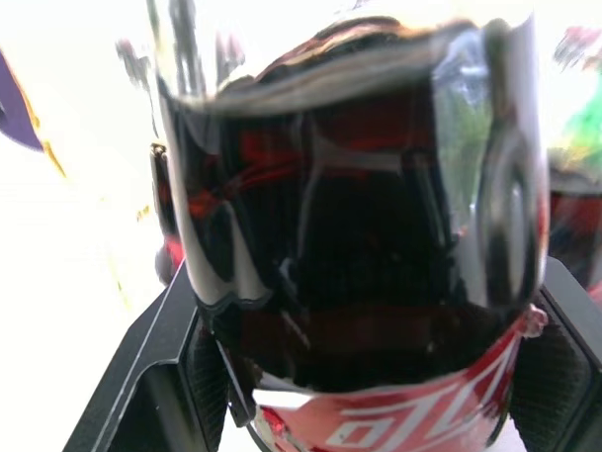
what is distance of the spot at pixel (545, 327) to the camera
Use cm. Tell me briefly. The distance from the camera to the spot at pixel (545, 327) is 6.4 cm.
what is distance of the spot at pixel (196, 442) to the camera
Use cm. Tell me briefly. The distance from the camera to the spot at pixel (196, 442) is 6.5 cm.
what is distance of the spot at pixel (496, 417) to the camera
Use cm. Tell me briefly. The distance from the camera to the spot at pixel (496, 417) is 6.9 cm.
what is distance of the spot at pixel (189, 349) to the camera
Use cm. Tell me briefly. The distance from the camera to the spot at pixel (189, 349) is 6.0 cm.
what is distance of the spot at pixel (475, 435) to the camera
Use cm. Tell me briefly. The distance from the camera to the spot at pixel (475, 435) is 6.8 cm.
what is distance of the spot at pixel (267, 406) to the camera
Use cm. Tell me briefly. The distance from the camera to the spot at pixel (267, 406) is 6.4 cm.
